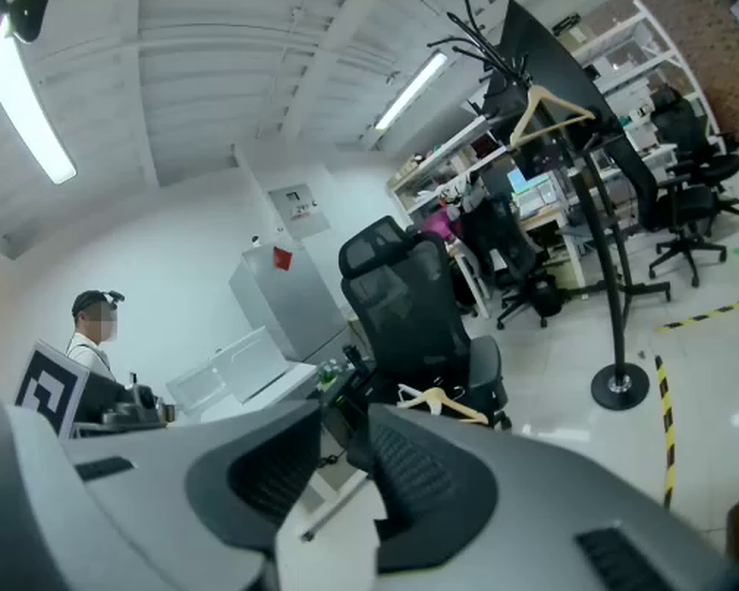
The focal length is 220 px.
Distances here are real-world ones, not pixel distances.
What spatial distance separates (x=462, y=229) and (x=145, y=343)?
2.650 metres

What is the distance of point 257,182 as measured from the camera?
1839 millimetres

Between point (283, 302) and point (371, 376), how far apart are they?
2.445ft

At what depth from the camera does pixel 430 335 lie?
0.889 meters

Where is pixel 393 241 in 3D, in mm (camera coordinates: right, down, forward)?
(95, -210, 842)

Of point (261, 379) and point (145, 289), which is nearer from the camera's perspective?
point (261, 379)

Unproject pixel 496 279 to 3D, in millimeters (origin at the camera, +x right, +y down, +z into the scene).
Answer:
(994, -120, 1628)

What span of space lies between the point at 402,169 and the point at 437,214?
81.9 cm

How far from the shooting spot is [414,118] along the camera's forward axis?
2.852m

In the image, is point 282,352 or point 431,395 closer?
point 431,395

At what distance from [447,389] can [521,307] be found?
5.199 feet

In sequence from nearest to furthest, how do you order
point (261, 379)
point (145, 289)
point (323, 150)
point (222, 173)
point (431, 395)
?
point (431, 395) < point (261, 379) < point (145, 289) < point (222, 173) < point (323, 150)

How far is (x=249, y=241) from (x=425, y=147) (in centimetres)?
346.7

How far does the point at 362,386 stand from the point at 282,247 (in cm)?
110.8

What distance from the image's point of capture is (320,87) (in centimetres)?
155.9

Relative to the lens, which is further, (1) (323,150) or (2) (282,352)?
(1) (323,150)

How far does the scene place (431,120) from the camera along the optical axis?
277.9cm

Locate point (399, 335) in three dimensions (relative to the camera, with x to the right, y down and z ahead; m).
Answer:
(0.132, 0.172, 0.955)

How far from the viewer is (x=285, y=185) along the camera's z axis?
202.0cm

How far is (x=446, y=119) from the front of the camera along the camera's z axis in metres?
2.852

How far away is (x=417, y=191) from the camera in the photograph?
3.212 meters

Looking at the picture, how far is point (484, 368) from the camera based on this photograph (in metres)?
0.531

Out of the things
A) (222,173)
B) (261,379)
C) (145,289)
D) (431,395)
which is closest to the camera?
(431,395)
